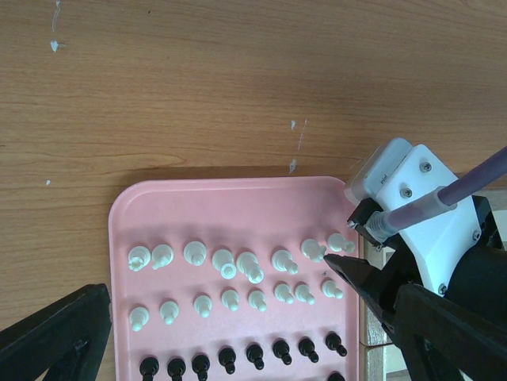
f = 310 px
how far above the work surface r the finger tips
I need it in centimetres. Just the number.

18.4

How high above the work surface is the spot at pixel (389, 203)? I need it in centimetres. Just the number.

13.9

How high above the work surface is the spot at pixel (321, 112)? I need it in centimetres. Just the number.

0.0

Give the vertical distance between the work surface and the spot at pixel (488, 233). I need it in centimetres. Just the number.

12.1

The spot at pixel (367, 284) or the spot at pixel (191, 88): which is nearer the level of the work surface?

spot at pixel (191, 88)

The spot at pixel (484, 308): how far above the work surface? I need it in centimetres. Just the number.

15.6

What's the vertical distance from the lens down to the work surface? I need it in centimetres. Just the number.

27.5

